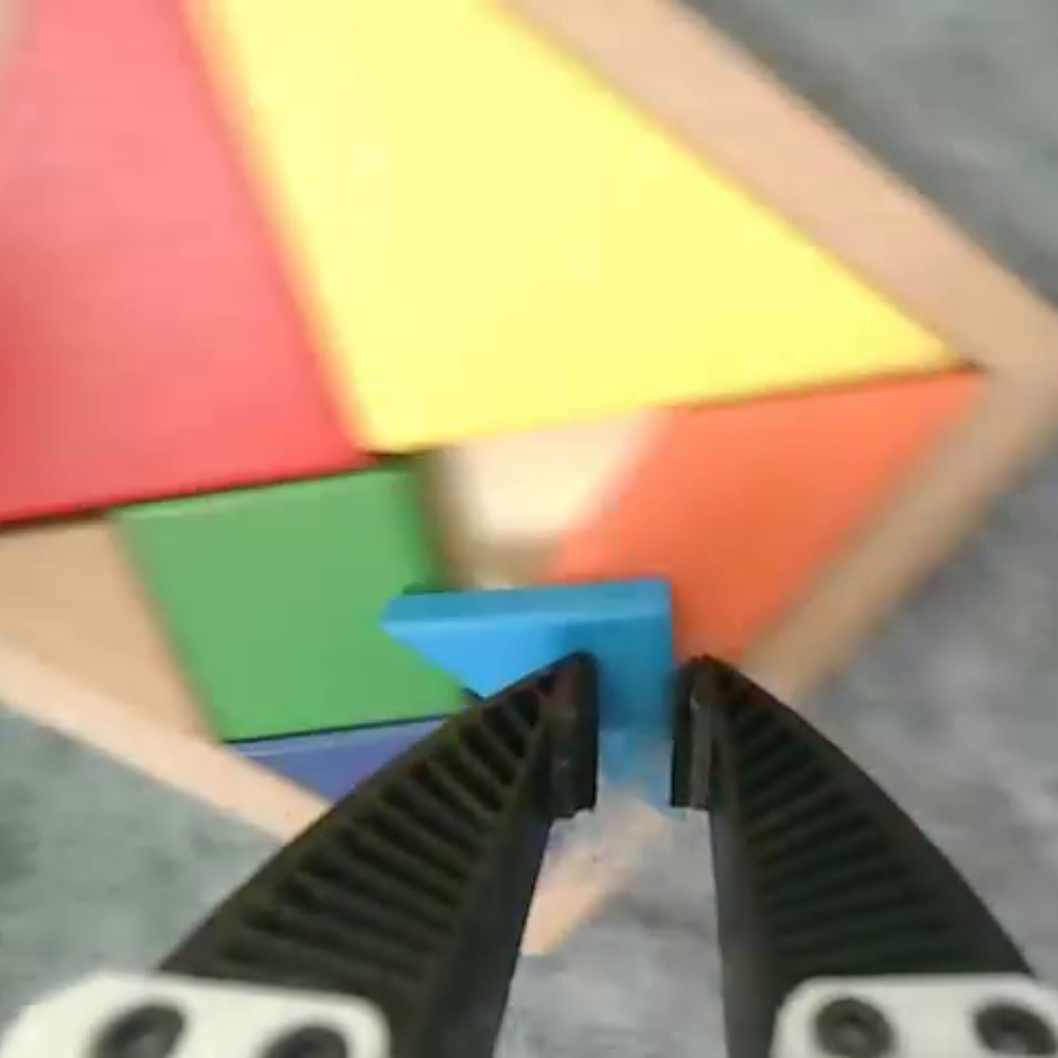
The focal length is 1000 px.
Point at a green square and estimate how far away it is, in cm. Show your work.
Position in the image: (285, 598)
Edge pixels: (166, 630), (435, 587)
Size in pixels = √((435 - 166)² + (630 - 587)²) = 272 px
Physical size ≈ 3.6 cm
Distance from the camera = focal length × physical size / size in pixels = 1000 × 3.6 / 272 = 13.2 cm
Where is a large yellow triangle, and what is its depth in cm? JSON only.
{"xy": [530, 219], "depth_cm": 10.7}
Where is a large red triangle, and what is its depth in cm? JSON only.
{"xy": [109, 333], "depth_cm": 11.4}
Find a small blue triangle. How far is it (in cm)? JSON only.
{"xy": [538, 622], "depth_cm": 12.6}
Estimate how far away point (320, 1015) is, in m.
0.073
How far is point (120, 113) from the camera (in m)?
0.103
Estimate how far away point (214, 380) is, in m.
0.116
